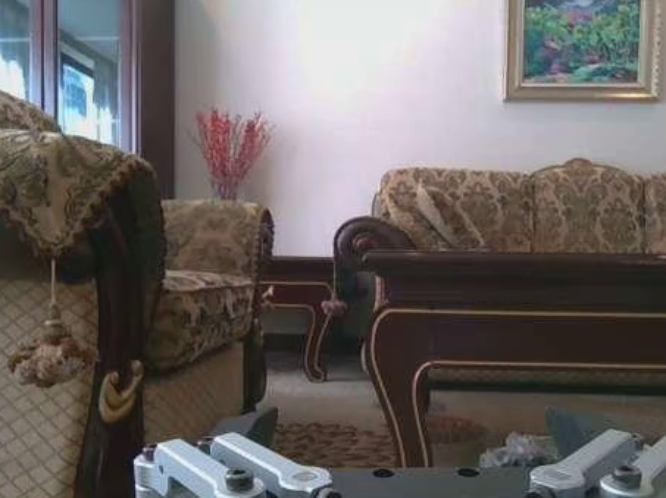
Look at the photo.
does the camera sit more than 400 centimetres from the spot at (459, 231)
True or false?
false

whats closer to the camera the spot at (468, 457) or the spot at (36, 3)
the spot at (468, 457)

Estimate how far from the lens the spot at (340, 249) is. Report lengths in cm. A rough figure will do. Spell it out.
two hundred twenty-two centimetres

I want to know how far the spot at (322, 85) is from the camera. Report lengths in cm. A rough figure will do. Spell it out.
three hundred twenty centimetres

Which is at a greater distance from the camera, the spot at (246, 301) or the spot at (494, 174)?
the spot at (494, 174)

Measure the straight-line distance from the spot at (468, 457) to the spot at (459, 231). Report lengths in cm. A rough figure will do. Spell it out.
one hundred nine centimetres

